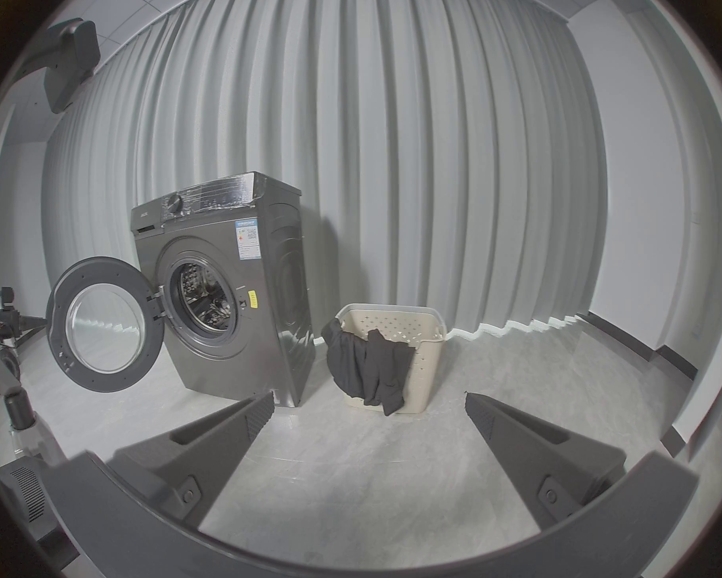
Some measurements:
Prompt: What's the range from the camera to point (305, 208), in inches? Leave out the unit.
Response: 39.3

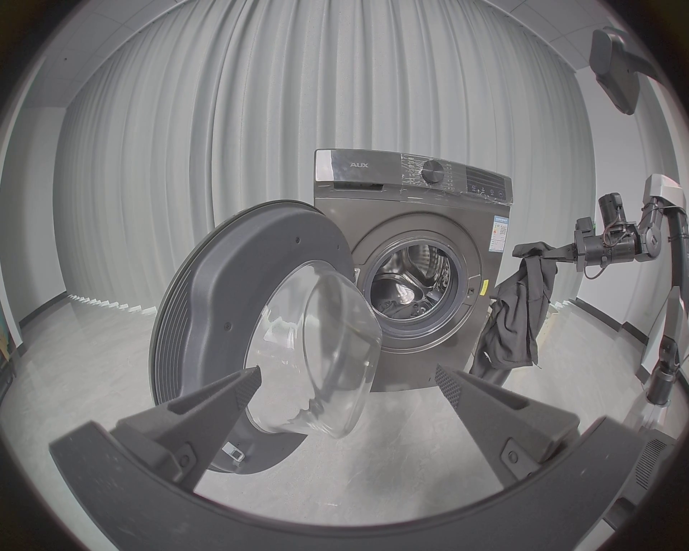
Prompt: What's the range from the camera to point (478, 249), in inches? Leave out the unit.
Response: 19.2

